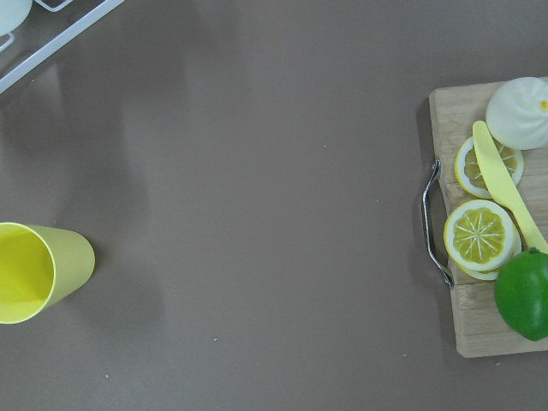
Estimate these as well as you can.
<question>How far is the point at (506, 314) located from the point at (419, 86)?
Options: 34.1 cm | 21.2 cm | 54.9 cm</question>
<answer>21.2 cm</answer>
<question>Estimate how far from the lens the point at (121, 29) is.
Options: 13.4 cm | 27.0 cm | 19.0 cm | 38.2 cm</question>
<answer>38.2 cm</answer>
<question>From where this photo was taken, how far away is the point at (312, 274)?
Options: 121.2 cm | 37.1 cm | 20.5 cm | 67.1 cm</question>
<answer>37.1 cm</answer>
